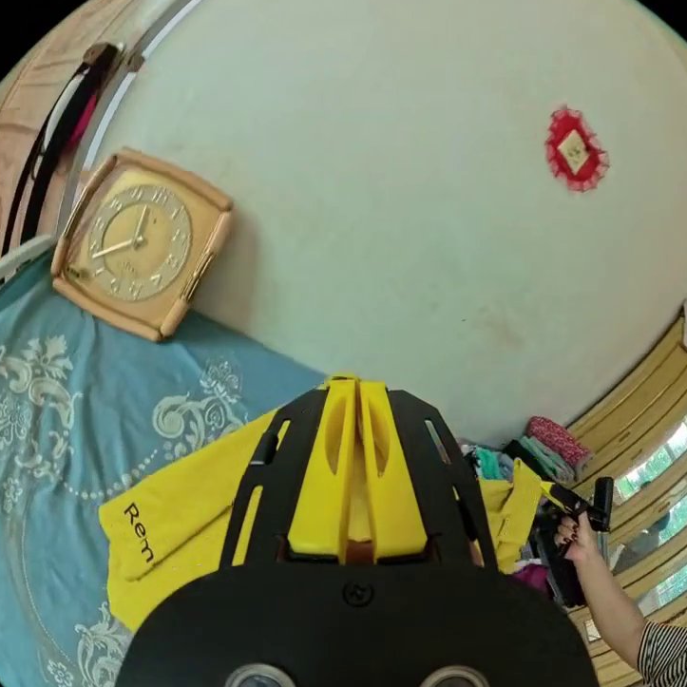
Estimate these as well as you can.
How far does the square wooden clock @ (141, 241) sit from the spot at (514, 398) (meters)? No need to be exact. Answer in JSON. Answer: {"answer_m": 1.58}
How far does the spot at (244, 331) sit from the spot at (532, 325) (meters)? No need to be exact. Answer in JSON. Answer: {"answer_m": 1.06}
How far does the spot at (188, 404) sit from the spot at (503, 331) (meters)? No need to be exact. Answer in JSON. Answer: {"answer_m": 1.05}
